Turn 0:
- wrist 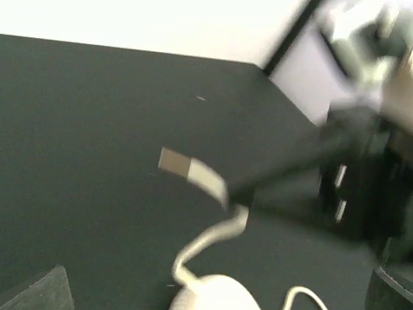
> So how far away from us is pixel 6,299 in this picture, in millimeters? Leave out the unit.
72
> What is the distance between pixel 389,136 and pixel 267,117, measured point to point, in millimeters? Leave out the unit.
571
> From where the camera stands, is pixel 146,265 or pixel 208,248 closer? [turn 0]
pixel 146,265
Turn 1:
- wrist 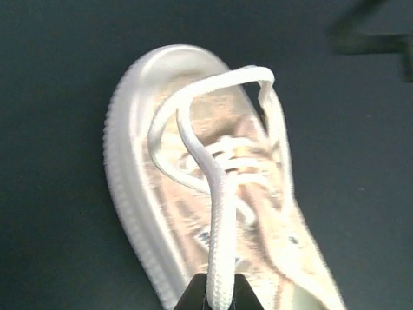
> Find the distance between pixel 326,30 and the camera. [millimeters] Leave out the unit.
365
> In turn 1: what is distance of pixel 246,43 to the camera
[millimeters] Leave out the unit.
313
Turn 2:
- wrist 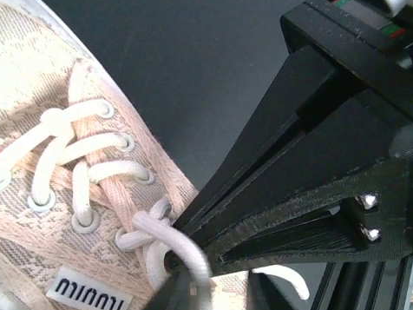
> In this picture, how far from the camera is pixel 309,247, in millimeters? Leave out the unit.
110
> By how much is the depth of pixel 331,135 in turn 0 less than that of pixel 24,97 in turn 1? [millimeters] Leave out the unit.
35
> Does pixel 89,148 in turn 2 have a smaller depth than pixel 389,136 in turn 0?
yes
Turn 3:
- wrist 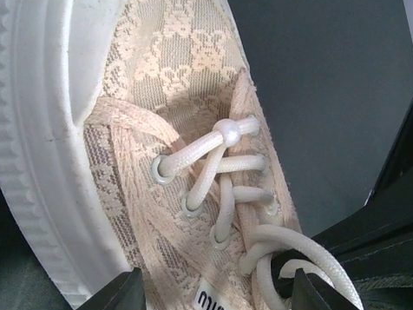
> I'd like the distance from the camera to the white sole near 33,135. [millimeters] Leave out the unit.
93
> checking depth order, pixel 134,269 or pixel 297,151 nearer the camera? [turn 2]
pixel 297,151
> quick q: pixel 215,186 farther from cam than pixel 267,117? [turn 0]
no
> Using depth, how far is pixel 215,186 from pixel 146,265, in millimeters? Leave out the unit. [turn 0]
190
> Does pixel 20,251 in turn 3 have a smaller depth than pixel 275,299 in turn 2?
no
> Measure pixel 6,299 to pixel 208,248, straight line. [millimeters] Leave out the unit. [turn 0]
346
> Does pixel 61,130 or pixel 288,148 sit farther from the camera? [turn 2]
pixel 61,130
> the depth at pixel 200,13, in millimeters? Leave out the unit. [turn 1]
308
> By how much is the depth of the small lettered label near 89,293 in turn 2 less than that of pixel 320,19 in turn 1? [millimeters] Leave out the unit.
265
